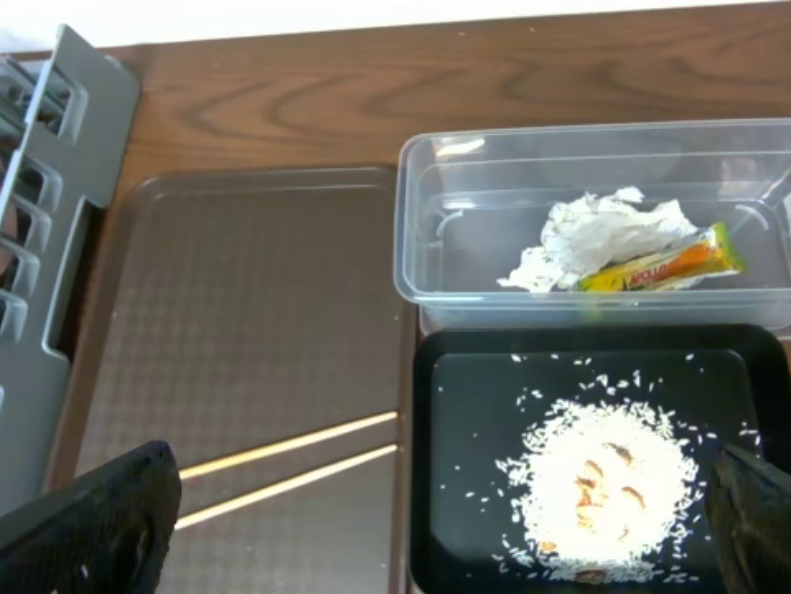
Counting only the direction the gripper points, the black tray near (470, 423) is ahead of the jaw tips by 0.27 metres.
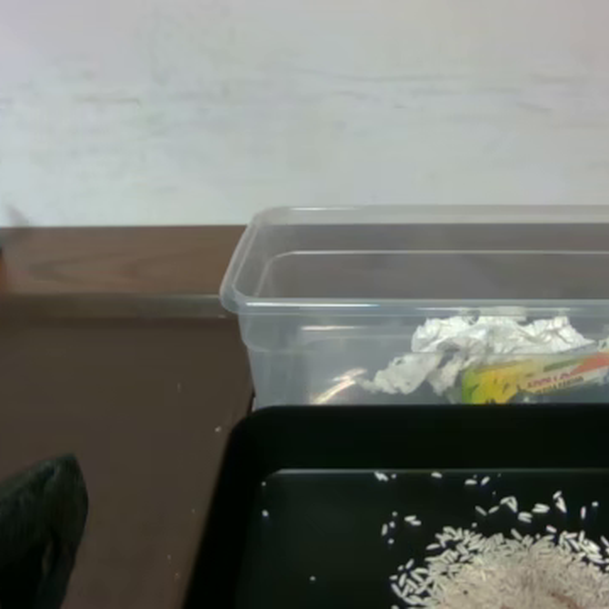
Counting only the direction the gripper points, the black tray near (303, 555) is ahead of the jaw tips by 0.12 metres.
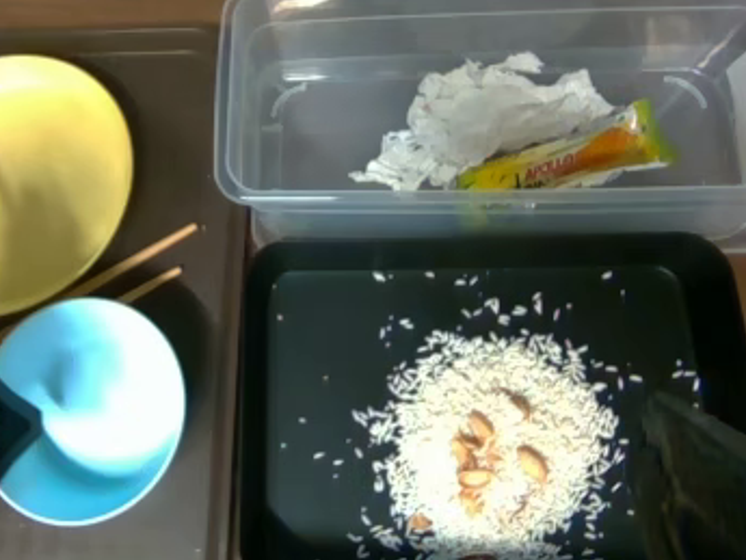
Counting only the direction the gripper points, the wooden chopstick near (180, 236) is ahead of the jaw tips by 0.33 metres.
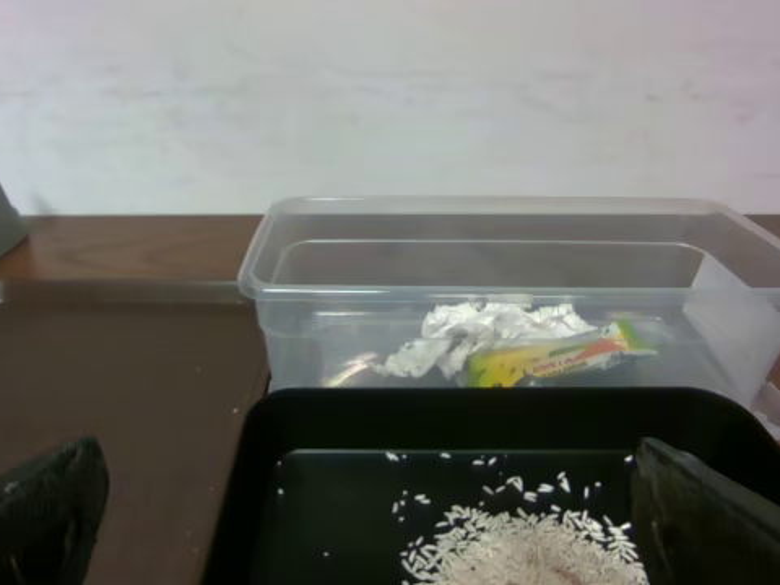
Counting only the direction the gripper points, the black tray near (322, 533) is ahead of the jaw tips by 0.12 metres.
